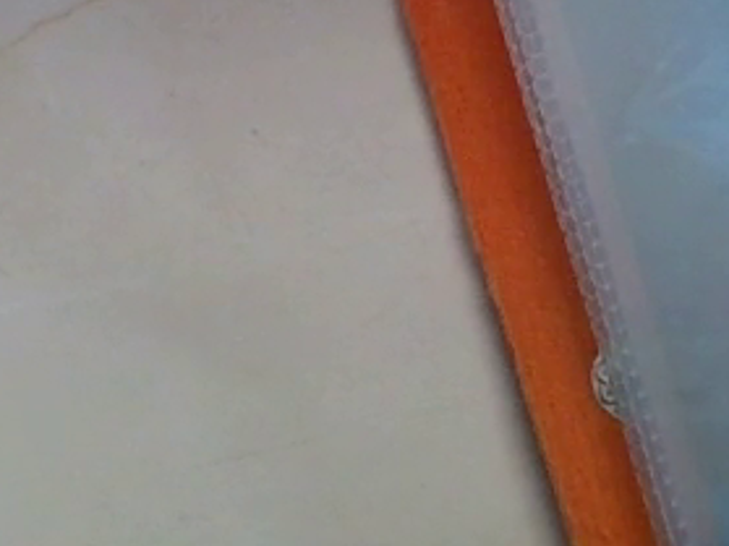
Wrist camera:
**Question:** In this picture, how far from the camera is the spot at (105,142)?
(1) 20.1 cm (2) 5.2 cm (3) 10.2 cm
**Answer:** 3

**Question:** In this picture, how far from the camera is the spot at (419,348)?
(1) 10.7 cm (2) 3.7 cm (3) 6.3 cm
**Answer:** 1

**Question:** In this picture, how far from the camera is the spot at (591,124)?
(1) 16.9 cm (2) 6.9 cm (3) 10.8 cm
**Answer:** 3

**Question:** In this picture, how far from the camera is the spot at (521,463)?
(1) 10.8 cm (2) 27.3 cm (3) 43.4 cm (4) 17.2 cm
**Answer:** 1

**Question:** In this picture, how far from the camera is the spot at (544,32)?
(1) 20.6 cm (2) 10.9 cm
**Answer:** 2

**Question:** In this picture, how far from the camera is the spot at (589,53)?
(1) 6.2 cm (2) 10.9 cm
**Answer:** 2

